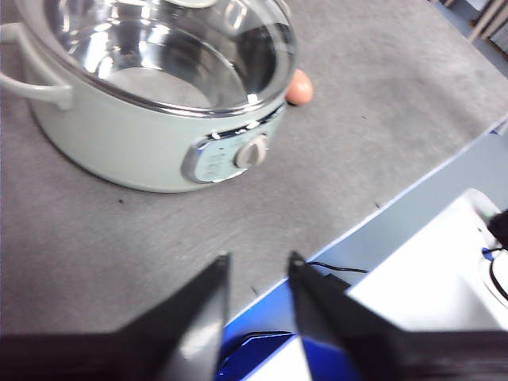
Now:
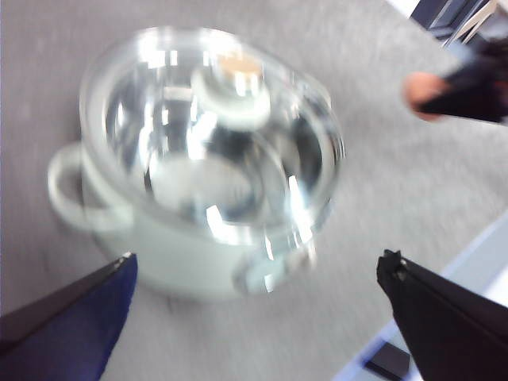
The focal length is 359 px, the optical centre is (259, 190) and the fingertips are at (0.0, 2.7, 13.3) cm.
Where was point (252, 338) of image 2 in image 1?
[203, 232]
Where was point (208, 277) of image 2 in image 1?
[156, 160]
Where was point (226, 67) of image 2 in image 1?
out of view
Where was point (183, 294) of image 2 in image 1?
[133, 182]
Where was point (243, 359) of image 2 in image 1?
[191, 247]
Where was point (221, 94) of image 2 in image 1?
out of view
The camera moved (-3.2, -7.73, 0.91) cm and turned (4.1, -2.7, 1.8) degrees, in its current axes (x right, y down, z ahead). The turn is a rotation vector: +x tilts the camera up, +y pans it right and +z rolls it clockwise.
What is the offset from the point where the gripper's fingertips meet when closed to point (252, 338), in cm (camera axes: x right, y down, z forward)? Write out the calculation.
In image 1: (203, 232)
Lens distortion: small
Corrected for the turn = (203, 232) rotated by (-4.1, 2.7, -1.8) degrees = (221, 259)
Shift in y = 259 − 338 = -79 px
Pixels from centre = 259 − 190 = 69 px
Depth = (focal length × move down − pixels from centre × move ahead) ÷ shift = (359 × (-7.73) − 69 × 0.91) ÷ (-79) = (-2775.07 − 62.79) ÷ (-79) = -2837.86 ÷ (-79) = 35.9 cm
Right of the camera = (x − centre x) × depth ÷ focal length = (252 − 259) × 35.9 ÷ 359 = -0.7 cm
Down from the camera = (y − centre y) × depth ÷ focal length = (338 − 190) × 35.9 ÷ 359 = 14.8 cm
Offset = (right, down, depth) − fingertips = (-0.7, 14.8, 35.9) − (0.0, 2.7, 13.3) = (-0.7, 12.1, 22.6) cm
Between the fingers? no
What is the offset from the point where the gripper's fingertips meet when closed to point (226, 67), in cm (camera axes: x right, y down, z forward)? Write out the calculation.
In image 1: out of view, so can't triangulate
Estimated depth ≈ 28.2 cm
Right of the camera = (x − centre x) × depth ÷ focal length = (226 − 259) × 28.2 ÷ 359 = -2.6 cm
Down from the camera = (y − centre y) × depth ÷ focal length = (67 − 190) × 28.2 ÷ 359 = -9.7 cm
Offset = (right, down, depth) − fingertips = (-2.6, -9.7, 28.2) − (0.0, 2.7, 13.3) = (-2.6, -12.4, 14.9) cm
Between the fingers? no
